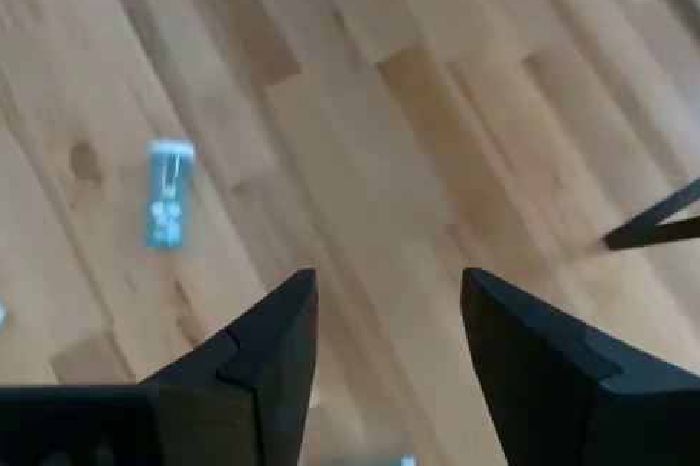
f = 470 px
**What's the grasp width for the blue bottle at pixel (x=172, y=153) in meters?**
0.022 metres

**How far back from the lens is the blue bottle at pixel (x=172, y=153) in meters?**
0.291 metres

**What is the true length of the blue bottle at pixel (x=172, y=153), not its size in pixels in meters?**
0.068 metres

